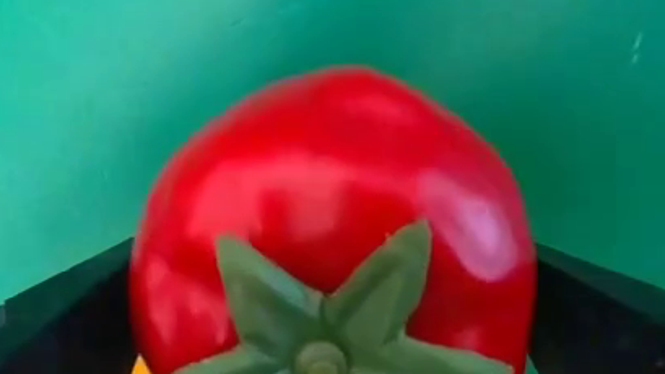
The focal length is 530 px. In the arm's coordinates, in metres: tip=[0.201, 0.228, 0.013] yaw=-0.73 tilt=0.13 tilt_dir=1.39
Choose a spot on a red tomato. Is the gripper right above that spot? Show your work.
Red tomato: at (325, 256)
Where the gripper would land: (331, 271)
Gap right in the picture ≈ -0.002 m
Gap up in the picture ≈ 0.019 m
Picture right, in the arm's axes = (cos(yaw), sin(yaw)) = (cos(-0.73), sin(-0.73)) = (0.745, -0.667)
Picture up, in the arm's axes = (-sin(yaw), cos(yaw)) = (0.667, 0.745)
Move = gap right · picture right + gap up · picture up = -0.002 · (0.745, -0.667) + 0.019 · (0.667, 0.745) = (0.011, 0.015) m
New position = tip + move = (0.201, 0.228) + (0.011, 0.015) = (0.212, 0.243) m
Distance to move = √(0.011² + 0.015²) = 0.019 m
Lined up (within 0.02 m)? 0.019 < 0.02, so yes
